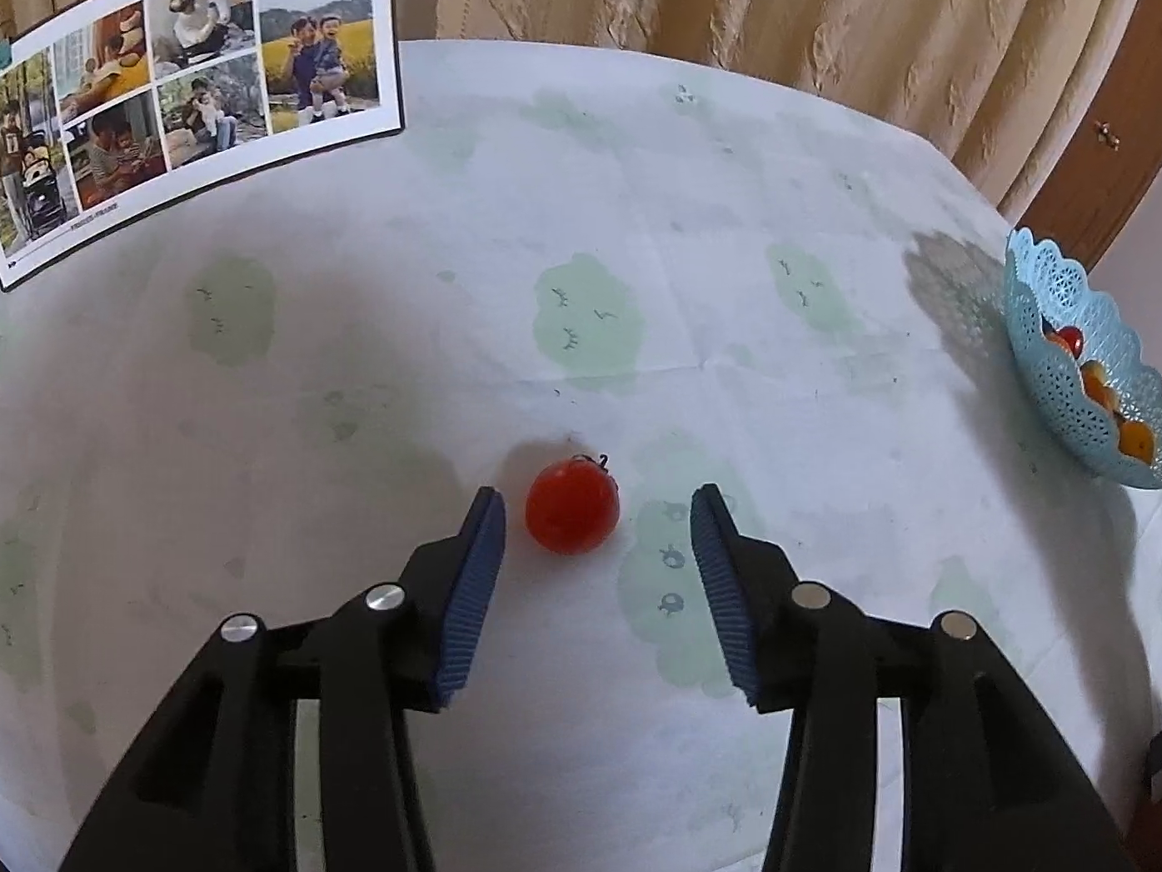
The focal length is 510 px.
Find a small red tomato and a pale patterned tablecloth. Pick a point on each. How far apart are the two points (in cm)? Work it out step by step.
Small red tomato: pixel (571, 506), depth ≈ 13.8 cm
Pale patterned tablecloth: pixel (686, 218), depth ≈ 26.4 cm
Difference in the image plane ≈ 13.0 cm
Depth difference = 26.4 − 13.8 = 12.6 cm
Total distance = √(difference in the image plane² + depth difference²) = √(13.0² + 12.6²) = 18.1 cm
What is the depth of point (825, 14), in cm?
50.5
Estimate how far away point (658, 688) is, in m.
0.125
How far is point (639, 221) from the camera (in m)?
0.255
